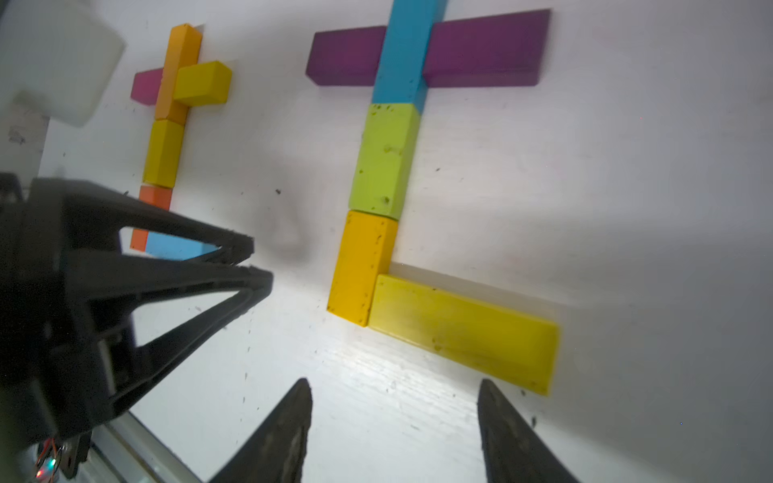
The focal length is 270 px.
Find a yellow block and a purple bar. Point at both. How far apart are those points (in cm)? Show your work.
Yellow block: pixel (495, 339), depth ≈ 12.4 cm
Purple bar: pixel (487, 51), depth ≈ 13.8 cm
Offset across the image ≈ 13.2 cm
Depth offset = 13.8 - 12.4 = 1.4 cm
Straight-line distance = √(offset across the image² + depth offset²) = √(13.2² + 1.4²) = 13.3 cm
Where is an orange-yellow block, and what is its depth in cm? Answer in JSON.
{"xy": [183, 47], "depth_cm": 26.4}
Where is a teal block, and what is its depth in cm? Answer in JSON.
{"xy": [401, 86], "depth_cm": 15.7}
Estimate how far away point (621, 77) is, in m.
0.125
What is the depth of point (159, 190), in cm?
26.7
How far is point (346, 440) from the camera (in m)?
0.166
